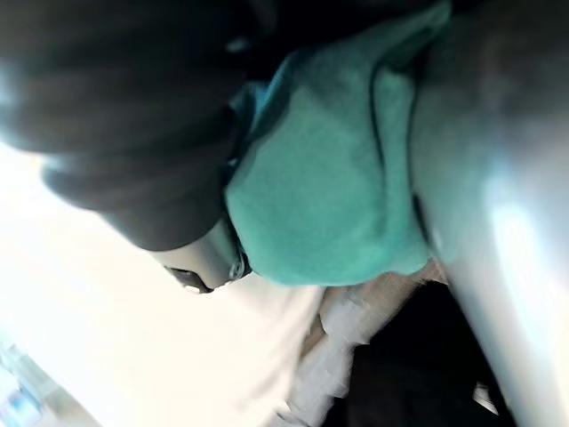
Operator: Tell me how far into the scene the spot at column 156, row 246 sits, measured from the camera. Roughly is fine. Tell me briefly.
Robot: The range from the camera to the spot at column 156, row 246 is 7 cm.
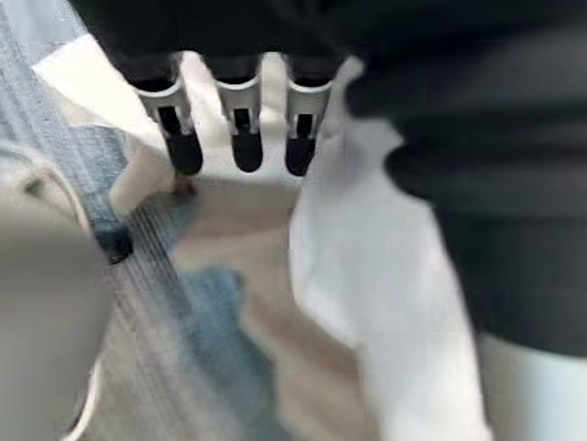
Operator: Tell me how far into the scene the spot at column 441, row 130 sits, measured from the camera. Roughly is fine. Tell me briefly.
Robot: The range from the camera to the spot at column 441, row 130 is 6 cm.
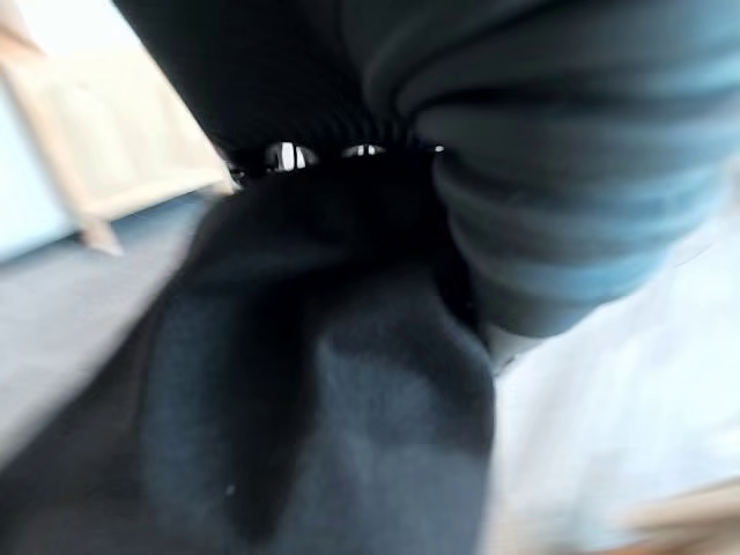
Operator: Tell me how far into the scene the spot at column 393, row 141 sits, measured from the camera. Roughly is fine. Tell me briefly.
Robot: The range from the camera to the spot at column 393, row 141 is 8 cm.
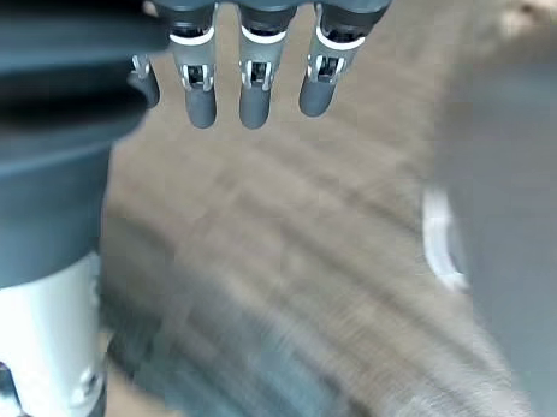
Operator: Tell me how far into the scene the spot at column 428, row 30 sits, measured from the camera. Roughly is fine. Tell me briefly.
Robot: The range from the camera to the spot at column 428, row 30 is 51 cm.
